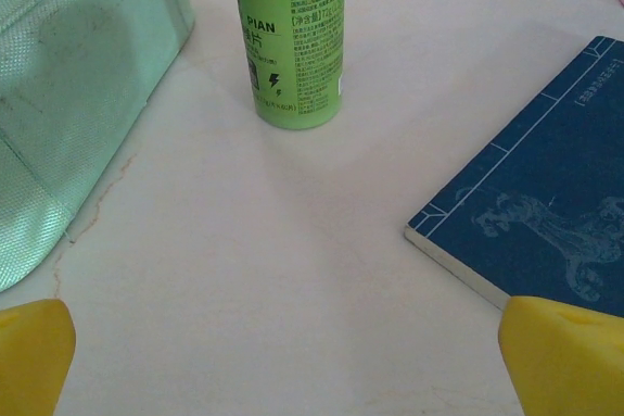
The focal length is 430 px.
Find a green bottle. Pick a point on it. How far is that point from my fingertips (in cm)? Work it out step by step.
Where the fingertips would meet: pixel (285, 319), depth ~ 9.3 cm
Green bottle: pixel (294, 21), depth ~ 18.4 cm
Forward = object depth - fingertip depth = 18.4 - 9.3 = 9.1 cm
Right of the fingertips ~ 0.6 cm
Down from the fingertips ~ -9.5 cm
Total distance = sqrt(forward**2 + right**2 + down**2) = sqrt(9.1**2 + 0.6**2 + (-9.5)**2) = 13.2 cm
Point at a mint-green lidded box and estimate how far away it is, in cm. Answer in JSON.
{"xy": [27, 87], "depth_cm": 16.8}
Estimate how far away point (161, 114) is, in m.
0.254
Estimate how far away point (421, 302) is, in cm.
16.2
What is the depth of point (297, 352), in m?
0.155
